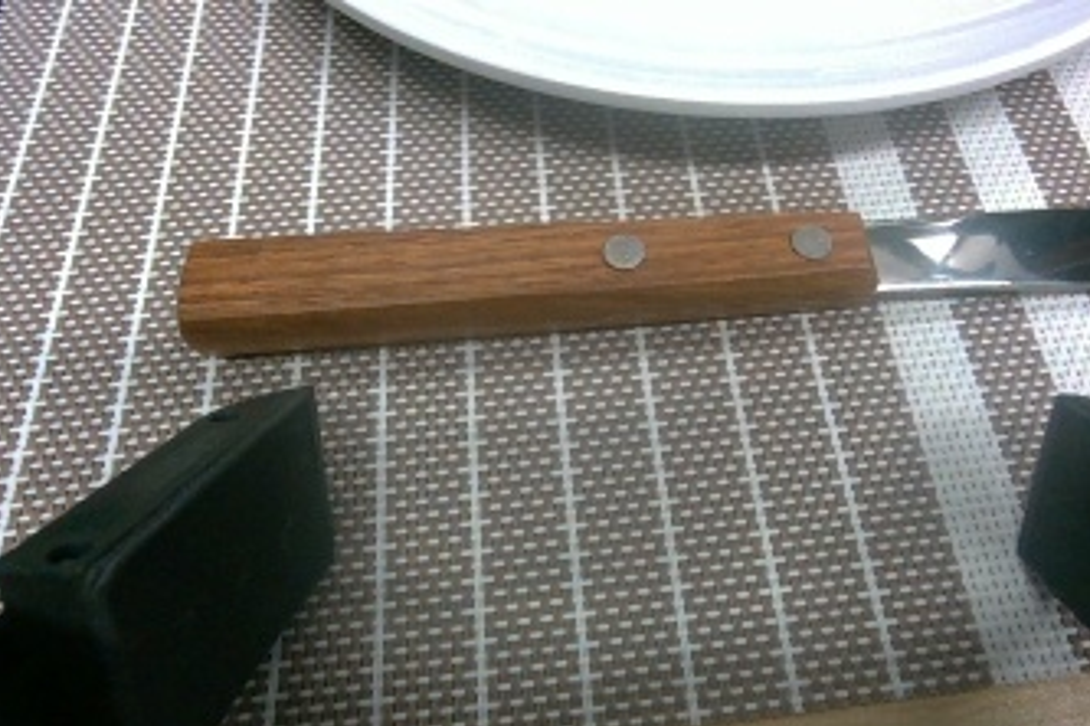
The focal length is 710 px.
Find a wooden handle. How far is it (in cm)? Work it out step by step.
Pixel: (351, 286)
Endpoints: (180, 299), (873, 264)
Size in pixels = √((873 − 180)² + (299 − 264)²) = 694 px
Real size ≈ 9.6 cm
Distance from the camera = focal length × real size / size in pixels = 710 × 9.6 / 694 = 9.8 cm
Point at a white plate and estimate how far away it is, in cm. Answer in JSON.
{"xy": [774, 57], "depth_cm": 10.7}
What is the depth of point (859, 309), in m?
0.110
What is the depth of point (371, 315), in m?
0.097
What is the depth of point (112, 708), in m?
0.055
